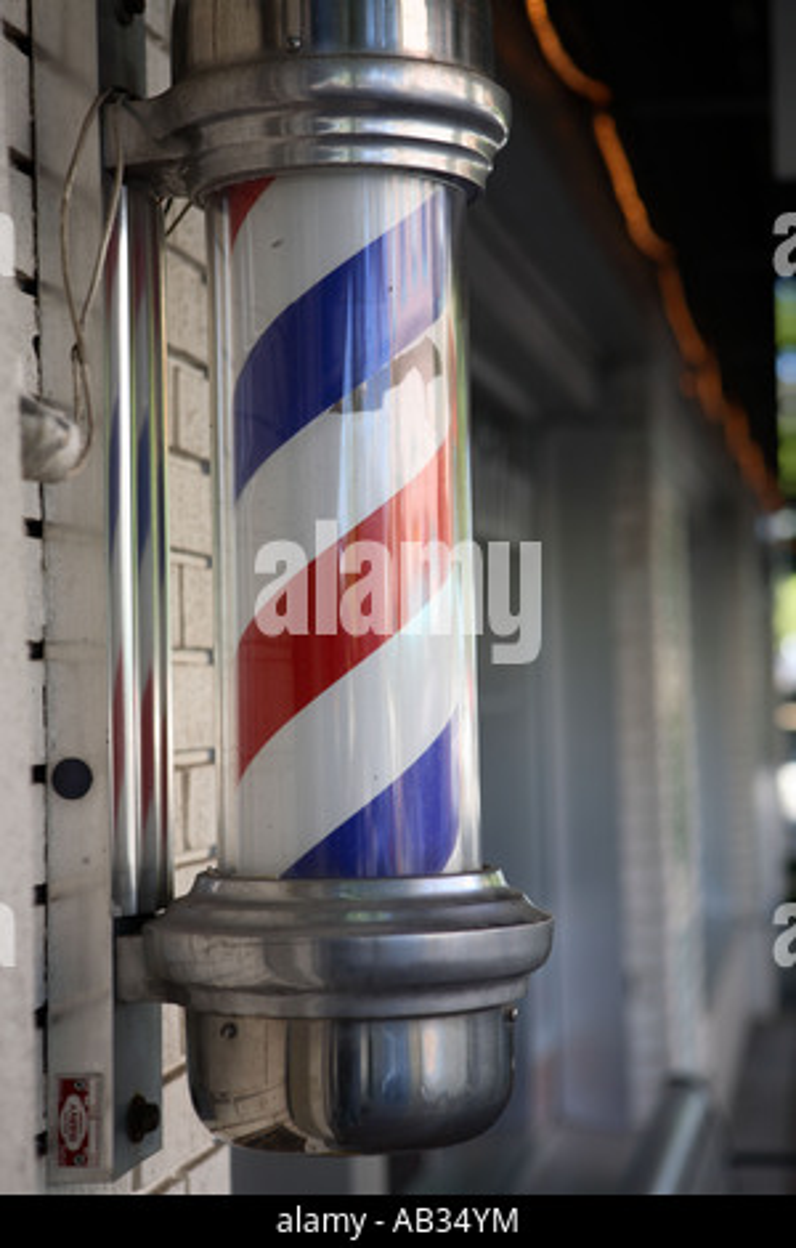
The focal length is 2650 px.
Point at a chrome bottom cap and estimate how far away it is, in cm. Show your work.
Pixel: (346, 1005)
Edges: (123, 994), (516, 1005)
Size in the image = sqrt((516 - 123)^2 + (1005 - 994)^2) = 393 px
Physical size: about 21.4 cm
Distance = focal length * physical size / size in the image = 2650 * 21.4 / 393 = 144.3 cm
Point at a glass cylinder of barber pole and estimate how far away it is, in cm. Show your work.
Pixel: (346, 527)
Edges: (335, 171), (351, 872)
Size in the image = sqrt((351 - 335)^2 + (872 - 171)^2) = 701 px
Physical size: about 38.9 cm
Distance = focal length * physical size / size in the image = 2650 * 38.9 / 701 = 147.1 cm
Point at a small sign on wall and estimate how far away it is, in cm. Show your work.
Pixel: (80, 1121)
Edges: (78, 1169), (80, 1076)
Size in the image = sqrt((80 - 78)^2 + (1169 - 1076)^2) = 93 px
Physical size: about 5.3 cm
Distance = focal length * physical size / size in the image = 2650 * 5.3 / 93 = 151.0 cm
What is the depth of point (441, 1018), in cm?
144.9
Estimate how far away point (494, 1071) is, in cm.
148.2
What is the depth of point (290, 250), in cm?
148.2
